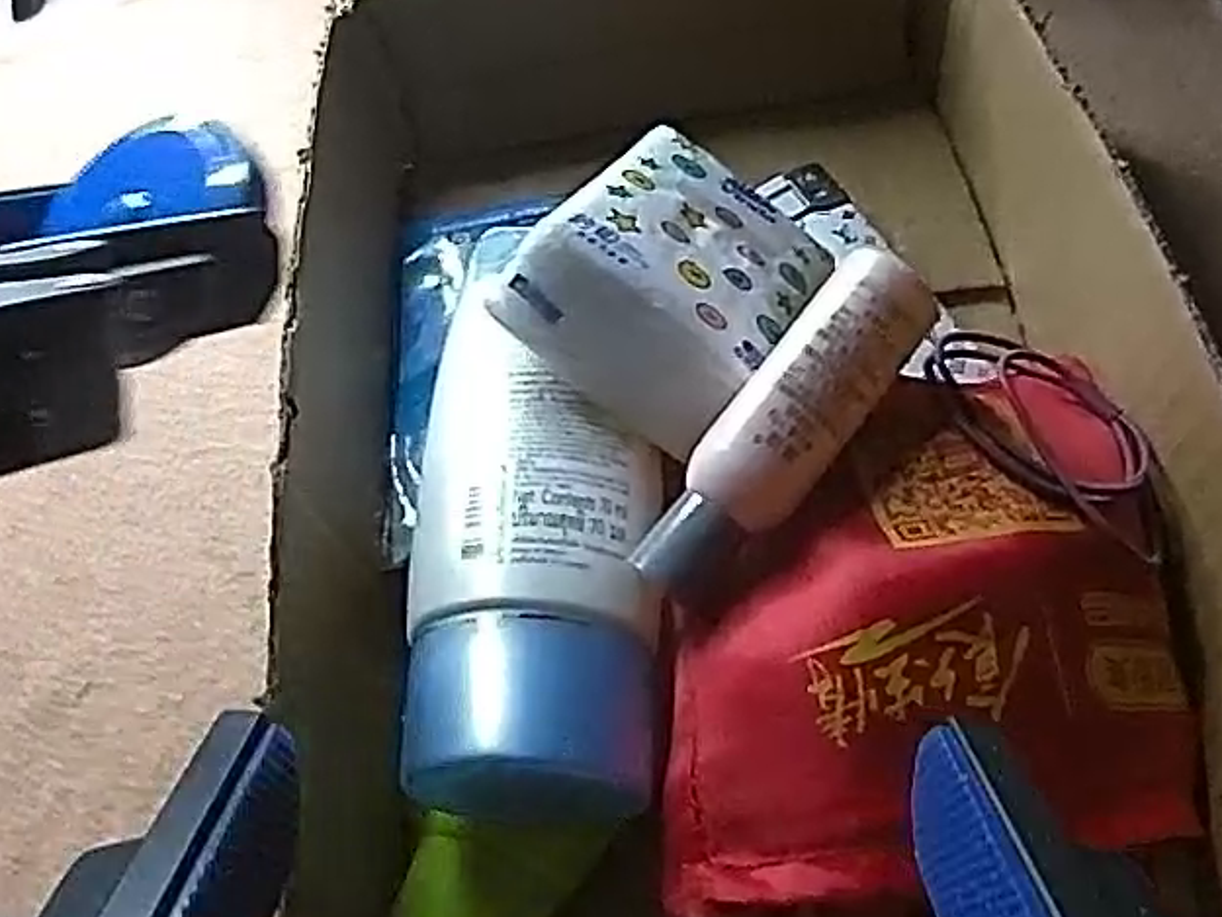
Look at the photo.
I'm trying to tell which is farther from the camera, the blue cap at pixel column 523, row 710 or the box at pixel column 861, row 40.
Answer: box
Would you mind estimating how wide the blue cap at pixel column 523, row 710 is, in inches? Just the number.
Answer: 1.7
